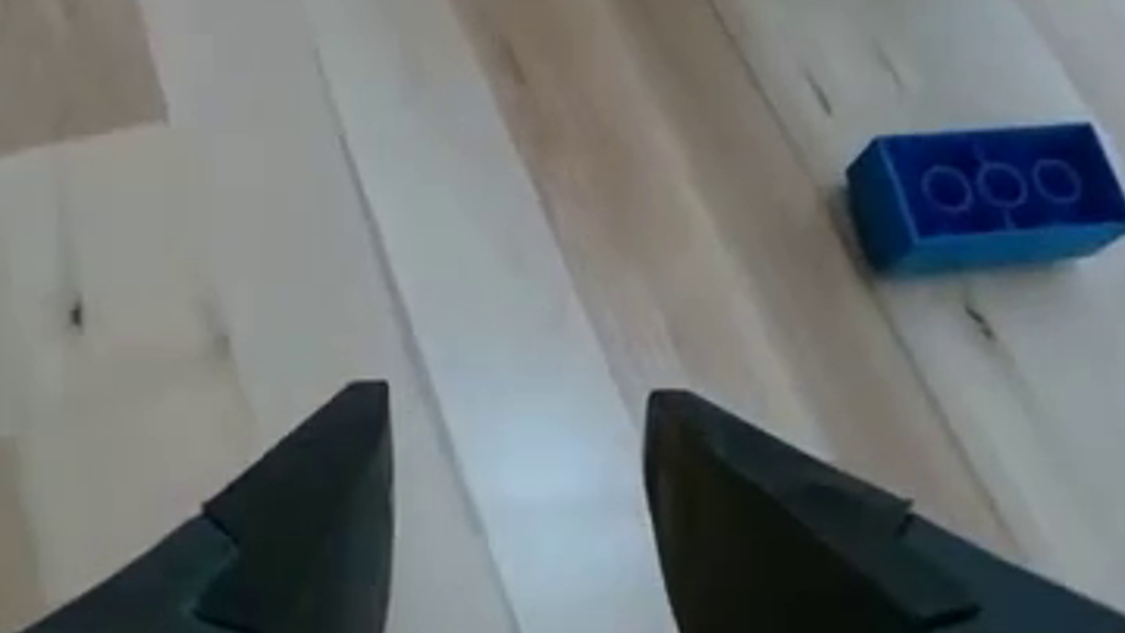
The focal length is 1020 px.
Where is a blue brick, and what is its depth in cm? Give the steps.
Pixel: (973, 198)
Edges: (853, 210), (1121, 185)
Span in pixels = sqrt((1121 - 853)^2 + (210 - 185)^2) = 269 px
Actual span ≈ 6.9 cm
Depth = focal length * actual span / span in pixels = 1020 * 6.9 / 269 = 26.2 cm
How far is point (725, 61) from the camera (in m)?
0.30
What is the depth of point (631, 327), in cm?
25.9
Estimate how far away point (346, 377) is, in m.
0.25
